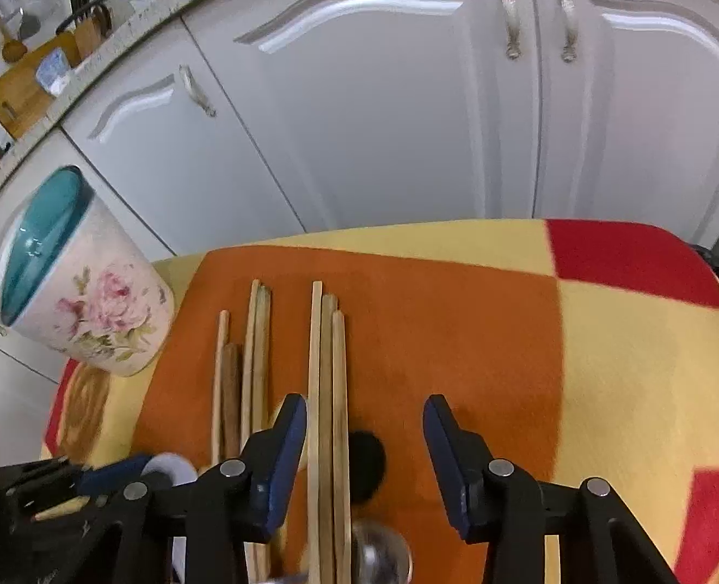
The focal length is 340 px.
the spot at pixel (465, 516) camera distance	6.5 centimeters
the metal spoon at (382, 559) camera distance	10.5 centimeters
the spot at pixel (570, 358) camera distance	13.9 centimeters
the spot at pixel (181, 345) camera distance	22.0 centimeters
